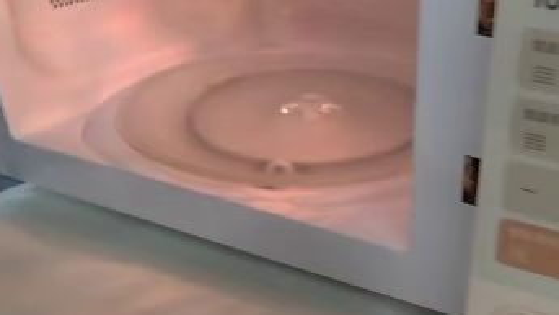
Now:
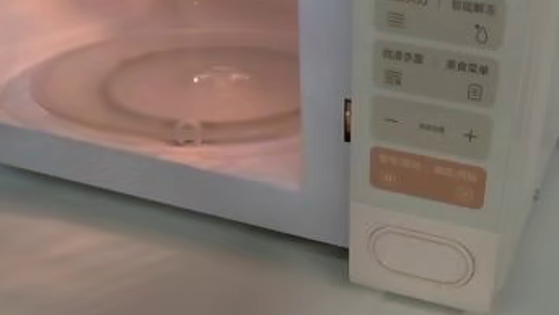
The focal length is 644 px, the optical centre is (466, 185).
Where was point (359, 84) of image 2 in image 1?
[491, 146]
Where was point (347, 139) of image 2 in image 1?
[469, 203]
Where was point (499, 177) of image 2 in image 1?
out of view
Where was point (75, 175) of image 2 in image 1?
[160, 218]
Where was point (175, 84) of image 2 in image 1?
[262, 114]
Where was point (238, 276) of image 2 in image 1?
out of view
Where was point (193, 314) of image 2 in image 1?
out of view
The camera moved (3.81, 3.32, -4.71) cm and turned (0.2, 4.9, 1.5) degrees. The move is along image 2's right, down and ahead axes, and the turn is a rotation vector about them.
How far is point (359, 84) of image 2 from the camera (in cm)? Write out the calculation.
Same point in image 1: (491, 146)
Lens distortion: small
With the camera's turn undone = (491, 146) rotated by (-0.2, -4.9, -1.5) degrees = (435, 148)
Disparity in x = 435 - 359 = 76 px
Pixels from centre = 435 - 466 = -31 px
Depth = (focal length × move right - pixels from centre × move ahead) / disparity = (644 × 3.81 - (-31) × (-4.71)) / 76 = (2453.64 - 146.01) / 76 = 2307.63 / 76 = 30.4 cm
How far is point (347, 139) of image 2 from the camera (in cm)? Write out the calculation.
Same point in image 1: (469, 203)
Lens distortion: small
With the camera's turn undone = (469, 203) rotated by (-0.2, -4.9, -1.5) degrees = (414, 206)
Disparity in x = 414 - 347 = 67 px
Pixels from centre = 414 - 466 = -52 px
Depth = (focal length × move right - pixels from centre × move ahead) / disparity = (644 × 3.81 - (-52) × (-4.71)) / 67 = (2453.64 - 244.92) / 67 = 2208.72 / 67 = 33.0 cm
